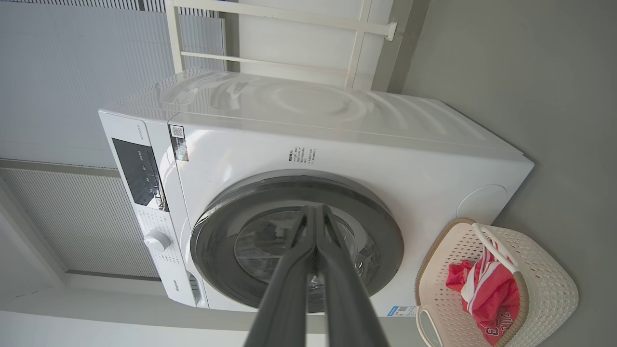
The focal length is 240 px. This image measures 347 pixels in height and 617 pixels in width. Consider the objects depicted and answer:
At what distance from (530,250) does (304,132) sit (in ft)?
1.463

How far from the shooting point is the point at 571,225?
1.291ft

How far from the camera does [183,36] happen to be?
3.667ft

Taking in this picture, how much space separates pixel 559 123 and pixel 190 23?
4.613 feet

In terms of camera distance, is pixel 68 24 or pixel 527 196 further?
pixel 68 24

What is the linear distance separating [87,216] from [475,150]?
7.732ft

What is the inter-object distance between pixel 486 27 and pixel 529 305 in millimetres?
726

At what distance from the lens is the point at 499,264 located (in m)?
0.419

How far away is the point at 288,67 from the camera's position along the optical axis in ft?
4.132

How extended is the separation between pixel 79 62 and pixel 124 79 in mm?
230

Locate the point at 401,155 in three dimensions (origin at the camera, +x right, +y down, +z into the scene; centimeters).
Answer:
(17.5, -6.7, 43.7)

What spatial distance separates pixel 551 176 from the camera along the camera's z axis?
1.430ft

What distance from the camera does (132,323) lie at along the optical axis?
71.61 inches

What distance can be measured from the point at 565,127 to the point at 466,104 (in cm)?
30.8

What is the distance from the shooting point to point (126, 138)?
1.421 ft

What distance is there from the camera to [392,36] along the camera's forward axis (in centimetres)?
108.5

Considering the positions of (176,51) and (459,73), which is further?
(176,51)

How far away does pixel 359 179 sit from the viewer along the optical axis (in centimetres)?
46.5

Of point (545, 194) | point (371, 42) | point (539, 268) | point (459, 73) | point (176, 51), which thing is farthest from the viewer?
point (371, 42)

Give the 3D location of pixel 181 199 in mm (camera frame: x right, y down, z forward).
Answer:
(-265, 16, 501)

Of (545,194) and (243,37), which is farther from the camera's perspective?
(243,37)

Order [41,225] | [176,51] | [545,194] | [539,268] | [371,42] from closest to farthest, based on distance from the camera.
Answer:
[539,268]
[545,194]
[176,51]
[371,42]
[41,225]

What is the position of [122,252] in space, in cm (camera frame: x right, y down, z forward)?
(-153.7, 50.1, 193.9)
